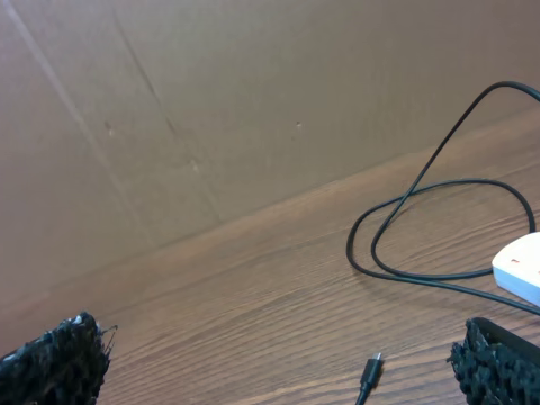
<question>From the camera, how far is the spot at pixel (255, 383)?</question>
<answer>32.5 centimetres</answer>
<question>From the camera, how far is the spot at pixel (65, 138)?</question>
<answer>62.8 centimetres</answer>
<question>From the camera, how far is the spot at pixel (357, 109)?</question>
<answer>58.5 centimetres</answer>
